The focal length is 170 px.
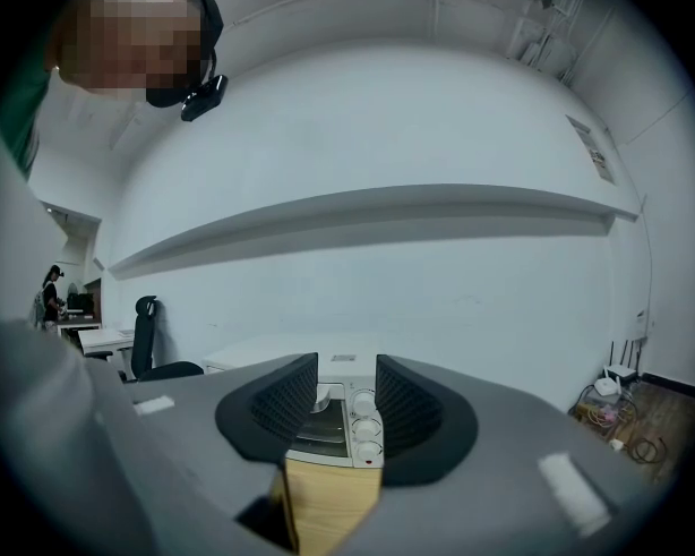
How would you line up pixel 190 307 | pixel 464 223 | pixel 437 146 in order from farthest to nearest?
pixel 190 307, pixel 464 223, pixel 437 146

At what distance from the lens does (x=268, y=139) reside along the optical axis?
0.568 metres

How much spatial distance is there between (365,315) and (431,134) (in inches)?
28.04

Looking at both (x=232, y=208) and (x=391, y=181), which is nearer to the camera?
(x=391, y=181)

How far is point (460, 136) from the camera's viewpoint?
0.428m

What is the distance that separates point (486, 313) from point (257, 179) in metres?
1.045

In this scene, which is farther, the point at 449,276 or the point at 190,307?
the point at 190,307

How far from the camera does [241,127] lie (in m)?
0.592

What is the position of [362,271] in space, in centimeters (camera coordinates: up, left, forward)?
(2.6, -5.8, 65.0)

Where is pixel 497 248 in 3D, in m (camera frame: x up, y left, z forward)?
(0.111, -0.581, 0.531)

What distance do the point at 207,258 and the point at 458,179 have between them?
123.9cm

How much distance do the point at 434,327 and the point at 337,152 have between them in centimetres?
73.7

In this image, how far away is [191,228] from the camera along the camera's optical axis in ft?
2.116

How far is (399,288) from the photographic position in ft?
2.031

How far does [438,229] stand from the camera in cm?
59.2

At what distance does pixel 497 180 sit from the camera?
43.4 cm

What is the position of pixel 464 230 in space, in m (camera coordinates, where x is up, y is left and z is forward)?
(0.181, -0.450, 0.567)

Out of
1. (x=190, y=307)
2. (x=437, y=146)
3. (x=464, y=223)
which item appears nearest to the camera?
(x=437, y=146)

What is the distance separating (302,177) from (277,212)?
0.189 meters

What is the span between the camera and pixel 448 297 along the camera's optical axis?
22.84 inches

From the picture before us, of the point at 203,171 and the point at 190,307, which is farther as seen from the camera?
the point at 190,307

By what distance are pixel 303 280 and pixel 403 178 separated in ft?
1.770

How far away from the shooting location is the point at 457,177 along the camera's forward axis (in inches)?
18.08
